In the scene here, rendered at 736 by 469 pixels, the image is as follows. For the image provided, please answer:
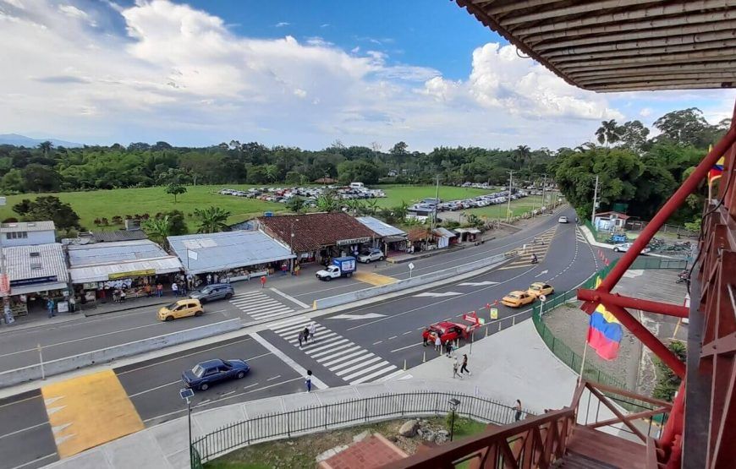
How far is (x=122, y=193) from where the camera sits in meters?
66.7

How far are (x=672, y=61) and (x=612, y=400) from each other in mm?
15532

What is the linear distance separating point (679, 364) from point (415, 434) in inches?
437

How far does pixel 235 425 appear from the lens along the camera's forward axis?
1335 centimetres

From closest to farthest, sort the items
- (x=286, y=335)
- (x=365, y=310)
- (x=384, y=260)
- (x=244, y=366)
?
(x=244, y=366)
(x=286, y=335)
(x=365, y=310)
(x=384, y=260)

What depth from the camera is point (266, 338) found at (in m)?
22.2

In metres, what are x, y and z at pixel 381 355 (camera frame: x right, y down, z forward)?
(0.71, 6.16, 20.72)

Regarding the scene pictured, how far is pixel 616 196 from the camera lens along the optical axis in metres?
56.5

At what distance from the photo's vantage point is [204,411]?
50.6ft

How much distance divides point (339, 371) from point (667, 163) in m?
70.0

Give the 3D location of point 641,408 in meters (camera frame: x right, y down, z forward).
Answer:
(10.69, 6.81, 15.90)

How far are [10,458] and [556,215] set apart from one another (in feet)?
254

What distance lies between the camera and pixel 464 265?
3781cm

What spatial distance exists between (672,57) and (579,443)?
6.49 meters

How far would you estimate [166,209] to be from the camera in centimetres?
5584

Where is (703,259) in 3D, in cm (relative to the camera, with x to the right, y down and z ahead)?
(513, 39, 622)

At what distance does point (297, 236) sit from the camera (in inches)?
1471

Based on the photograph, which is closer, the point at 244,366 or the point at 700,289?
the point at 700,289

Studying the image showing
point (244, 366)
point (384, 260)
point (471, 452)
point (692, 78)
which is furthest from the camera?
point (384, 260)

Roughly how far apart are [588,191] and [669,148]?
21.5 metres

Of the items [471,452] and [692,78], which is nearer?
[471,452]

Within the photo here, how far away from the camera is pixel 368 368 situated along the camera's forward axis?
19.3 metres

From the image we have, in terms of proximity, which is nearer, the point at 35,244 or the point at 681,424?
the point at 681,424
